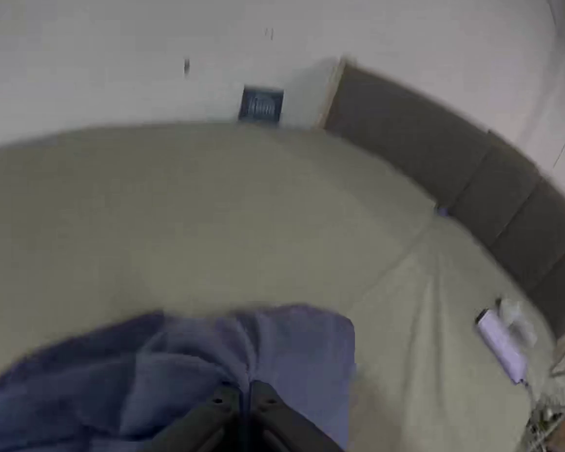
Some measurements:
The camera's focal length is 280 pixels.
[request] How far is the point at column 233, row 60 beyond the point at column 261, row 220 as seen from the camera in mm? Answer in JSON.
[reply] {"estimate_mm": 405}
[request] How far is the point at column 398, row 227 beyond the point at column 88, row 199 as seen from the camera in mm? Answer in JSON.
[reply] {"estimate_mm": 192}
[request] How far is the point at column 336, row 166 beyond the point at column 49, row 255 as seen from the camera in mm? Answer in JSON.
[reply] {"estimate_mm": 468}
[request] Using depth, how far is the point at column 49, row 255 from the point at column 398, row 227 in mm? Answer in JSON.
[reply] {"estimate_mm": 622}
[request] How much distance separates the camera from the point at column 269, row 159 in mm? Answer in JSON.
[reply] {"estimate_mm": 666}
